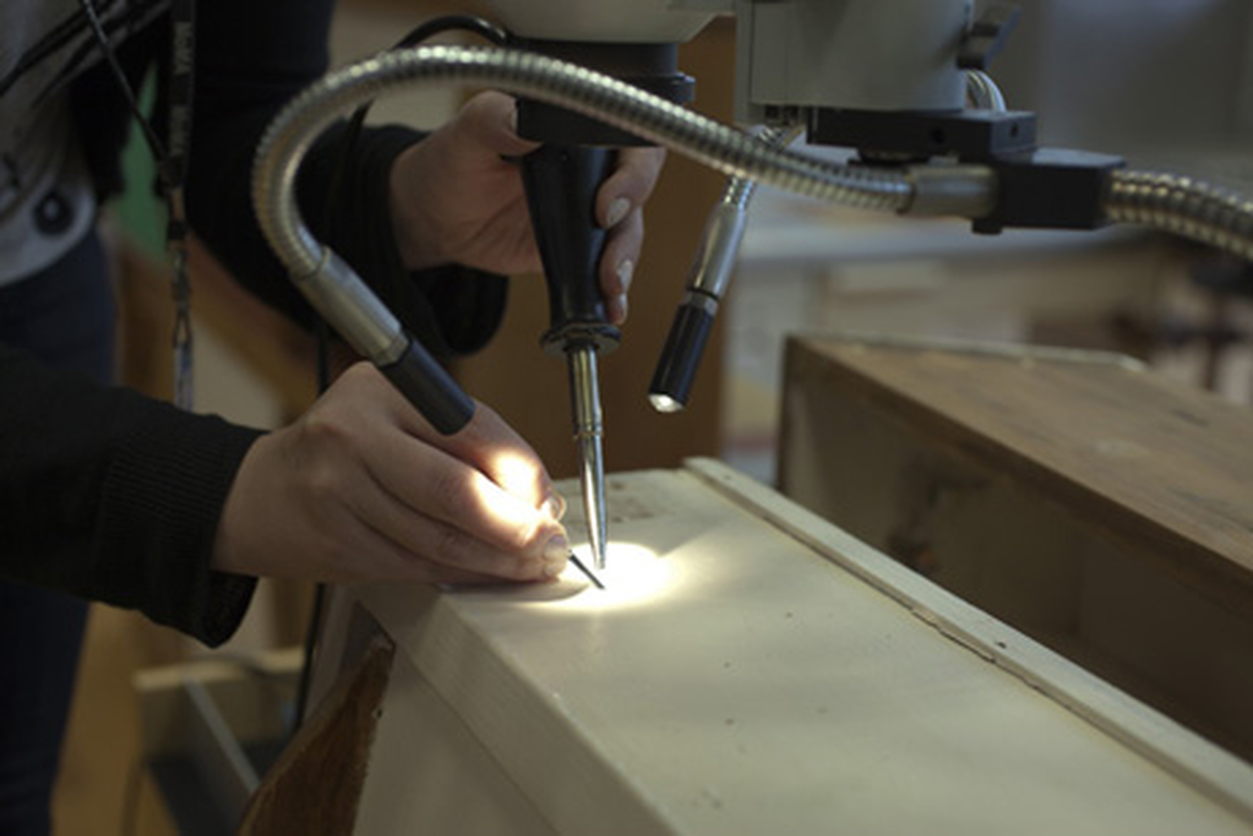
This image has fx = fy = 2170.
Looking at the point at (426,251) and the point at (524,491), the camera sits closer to the point at (524,491).
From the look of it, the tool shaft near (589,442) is 84 centimetres from the camera.
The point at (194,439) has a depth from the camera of 82 centimetres.
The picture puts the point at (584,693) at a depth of 75 centimetres.
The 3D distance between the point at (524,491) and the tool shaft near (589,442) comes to 4 centimetres.
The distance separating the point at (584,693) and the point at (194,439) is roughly 18 centimetres.
